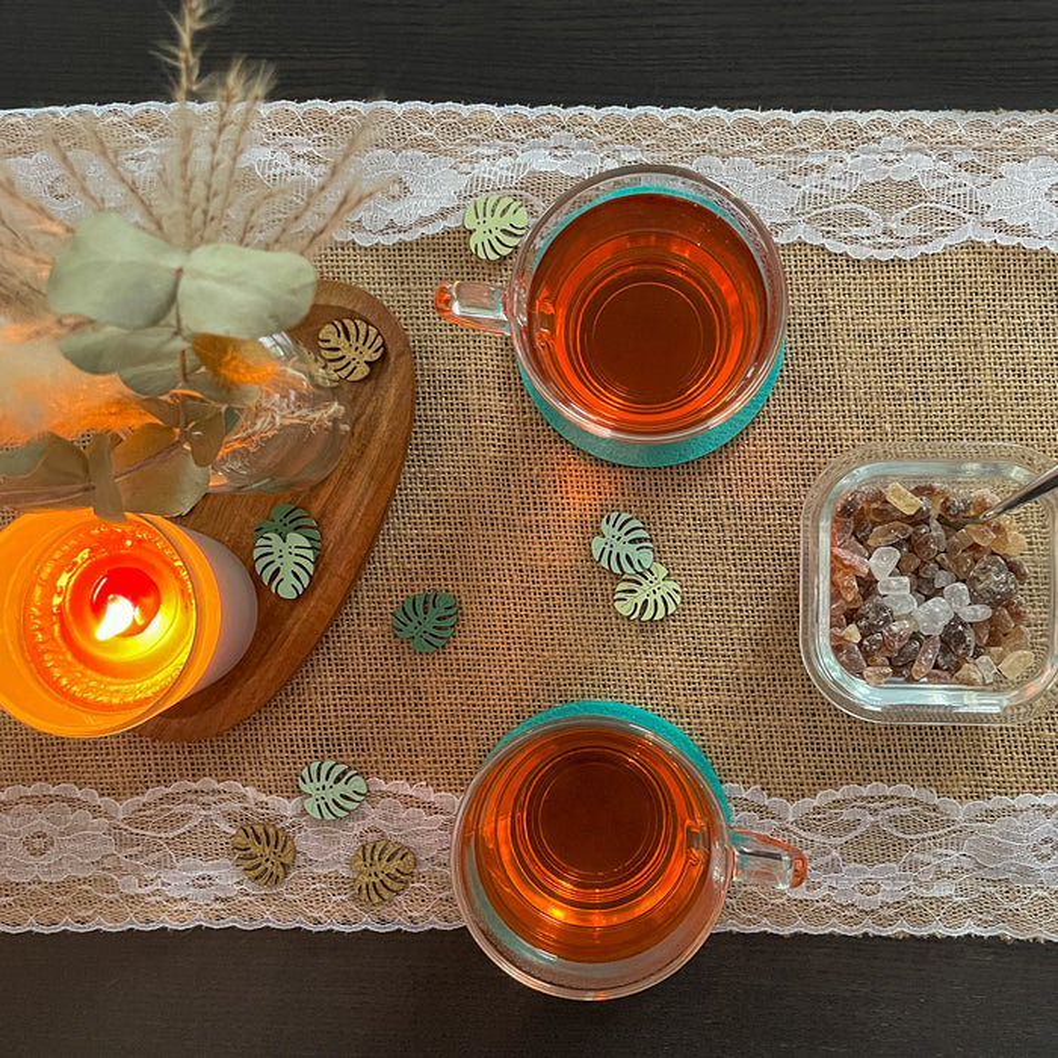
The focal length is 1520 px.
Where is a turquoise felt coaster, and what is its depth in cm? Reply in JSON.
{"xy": [658, 449], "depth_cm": 56.6}
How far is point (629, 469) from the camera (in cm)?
57.3
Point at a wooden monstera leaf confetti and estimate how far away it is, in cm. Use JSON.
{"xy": [331, 789], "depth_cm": 57.3}
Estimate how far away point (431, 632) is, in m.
0.573
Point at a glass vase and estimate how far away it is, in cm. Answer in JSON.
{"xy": [286, 426], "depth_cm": 51.5}
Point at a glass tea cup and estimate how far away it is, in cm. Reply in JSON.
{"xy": [641, 315], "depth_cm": 55.7}
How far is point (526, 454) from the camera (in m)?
0.577
